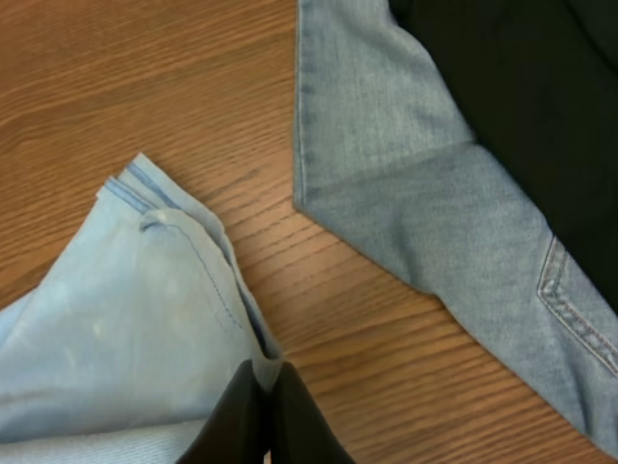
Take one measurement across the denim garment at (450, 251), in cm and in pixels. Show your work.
True span ≈ 30.0 cm
Opposite edges: (298, 43), (585, 434)
Span in the image = √((585 − 298)² + (434 − 43)²) = 485 px
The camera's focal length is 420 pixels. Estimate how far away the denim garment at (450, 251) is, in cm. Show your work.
Distance from the camera = focal length × true span / span in the image = 420 × 30.0 / 485 = 26.0 cm
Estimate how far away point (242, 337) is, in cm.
25.6
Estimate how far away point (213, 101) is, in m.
0.292
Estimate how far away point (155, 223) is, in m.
0.267
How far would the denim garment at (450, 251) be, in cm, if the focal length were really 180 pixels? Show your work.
Distance from the camera = focal length × true span / span in the image = 180 × 30.0 / 485 = 11.1 cm
